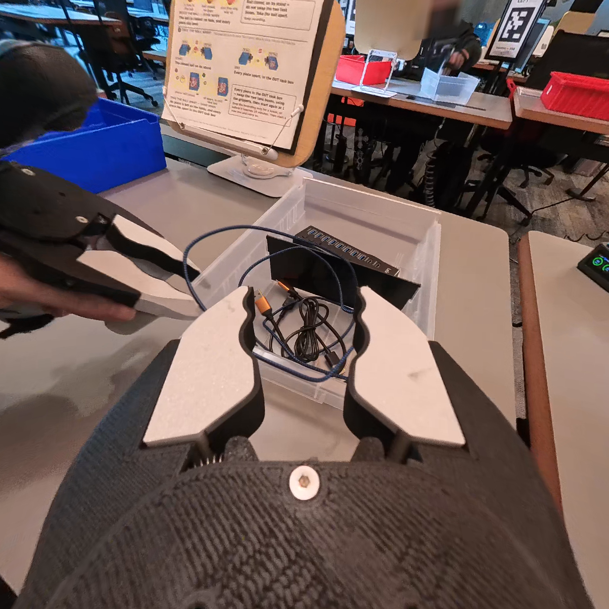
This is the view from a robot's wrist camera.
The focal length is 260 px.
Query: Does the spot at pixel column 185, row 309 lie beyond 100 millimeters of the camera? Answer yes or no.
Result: Yes
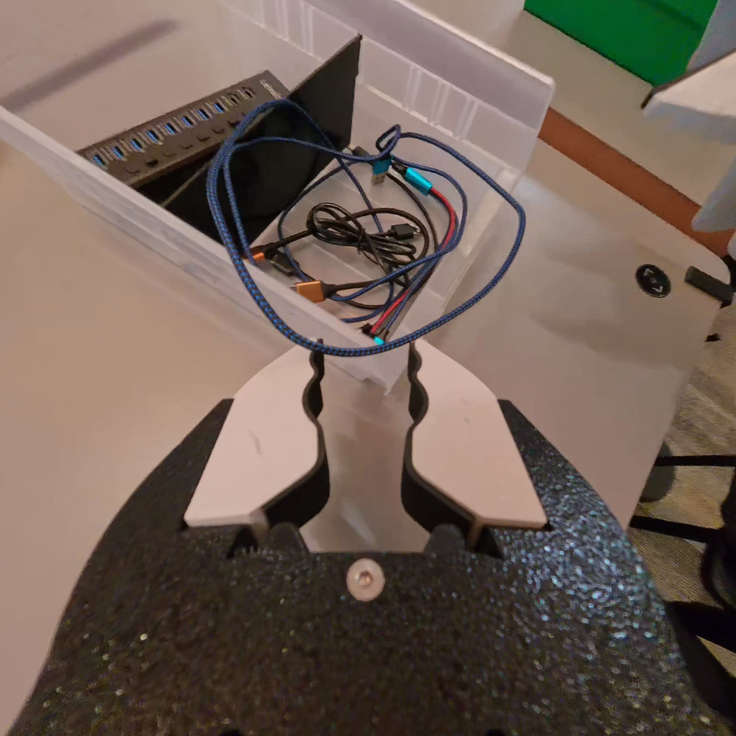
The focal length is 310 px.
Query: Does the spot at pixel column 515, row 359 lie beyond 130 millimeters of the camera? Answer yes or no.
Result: Yes
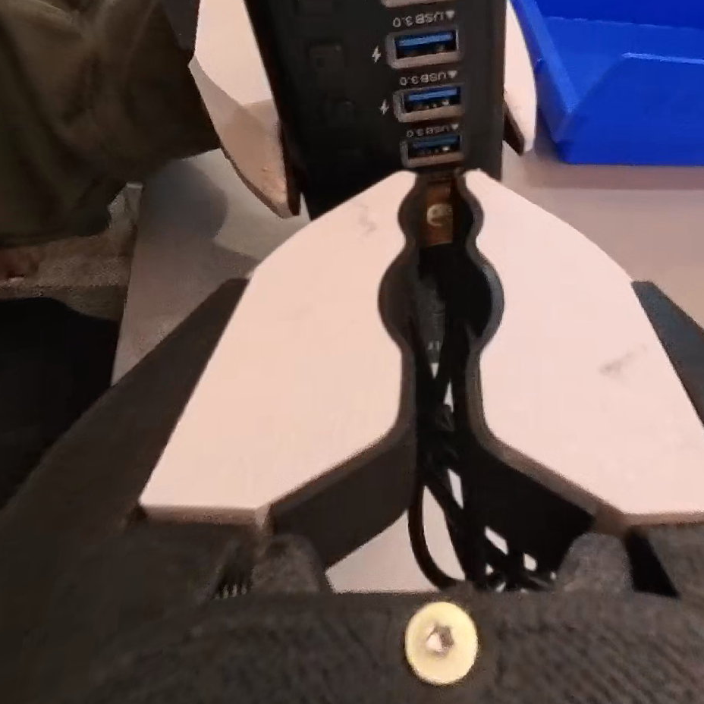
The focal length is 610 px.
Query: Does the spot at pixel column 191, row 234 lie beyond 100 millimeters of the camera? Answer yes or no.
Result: Yes
